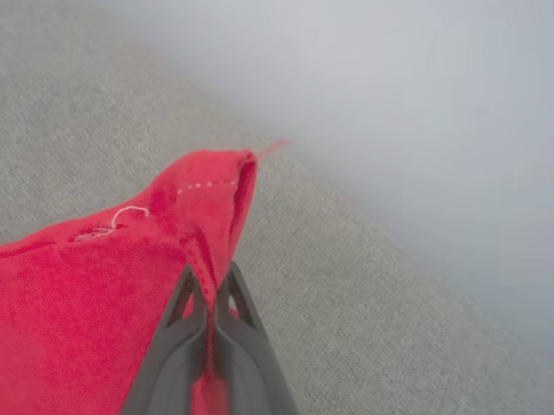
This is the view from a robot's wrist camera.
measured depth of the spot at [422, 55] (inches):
13.1
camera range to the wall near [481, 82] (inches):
12.8
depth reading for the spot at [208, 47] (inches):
17.7
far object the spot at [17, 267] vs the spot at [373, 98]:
spot at [373, 98]
